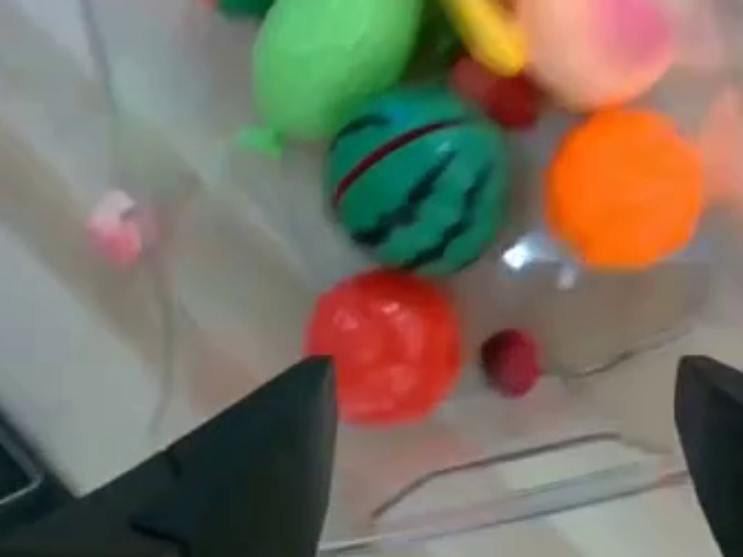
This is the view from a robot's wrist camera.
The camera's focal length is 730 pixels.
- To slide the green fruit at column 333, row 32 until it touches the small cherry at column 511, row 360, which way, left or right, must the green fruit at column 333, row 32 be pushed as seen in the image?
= right
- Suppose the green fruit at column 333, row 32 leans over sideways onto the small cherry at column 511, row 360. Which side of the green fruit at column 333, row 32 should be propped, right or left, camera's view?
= right
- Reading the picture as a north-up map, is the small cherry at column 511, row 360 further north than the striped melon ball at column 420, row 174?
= no
